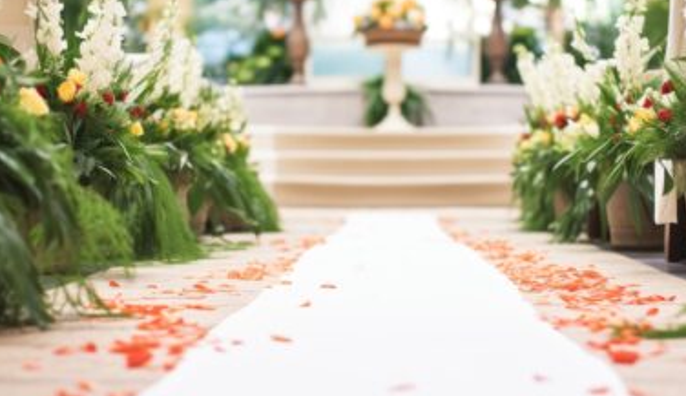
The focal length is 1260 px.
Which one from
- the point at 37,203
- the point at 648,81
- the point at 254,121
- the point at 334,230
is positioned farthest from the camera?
the point at 254,121

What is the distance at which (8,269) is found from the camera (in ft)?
7.78

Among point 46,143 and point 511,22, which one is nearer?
point 46,143

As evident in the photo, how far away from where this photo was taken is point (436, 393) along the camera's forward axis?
1.94 metres

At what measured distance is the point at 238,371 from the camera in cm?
213

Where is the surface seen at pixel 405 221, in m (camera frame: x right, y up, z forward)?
(0.37, -0.14, 7.39)

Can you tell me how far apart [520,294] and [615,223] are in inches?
67.0

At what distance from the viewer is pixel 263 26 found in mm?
13946

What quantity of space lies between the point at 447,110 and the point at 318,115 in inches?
49.4

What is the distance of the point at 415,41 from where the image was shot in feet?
36.7

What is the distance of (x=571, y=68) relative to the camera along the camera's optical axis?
578cm

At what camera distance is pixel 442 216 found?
8.11 metres

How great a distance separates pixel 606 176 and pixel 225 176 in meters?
1.60

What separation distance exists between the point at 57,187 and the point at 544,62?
4322 millimetres

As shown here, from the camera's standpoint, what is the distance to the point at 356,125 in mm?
12191

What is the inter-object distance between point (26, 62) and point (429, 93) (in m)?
9.13

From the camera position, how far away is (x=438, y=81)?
1269 cm

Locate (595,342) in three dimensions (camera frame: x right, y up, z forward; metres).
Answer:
(0.48, -0.27, 2.37)

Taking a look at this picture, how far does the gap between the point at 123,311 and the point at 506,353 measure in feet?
3.05

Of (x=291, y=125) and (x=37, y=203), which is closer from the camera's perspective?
(x=37, y=203)

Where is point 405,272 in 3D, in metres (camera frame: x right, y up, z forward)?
(0.20, -0.24, 4.07)

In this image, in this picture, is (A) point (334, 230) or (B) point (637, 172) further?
(A) point (334, 230)

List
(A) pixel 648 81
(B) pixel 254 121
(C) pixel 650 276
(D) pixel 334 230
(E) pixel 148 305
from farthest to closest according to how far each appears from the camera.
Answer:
(B) pixel 254 121
(D) pixel 334 230
(A) pixel 648 81
(C) pixel 650 276
(E) pixel 148 305
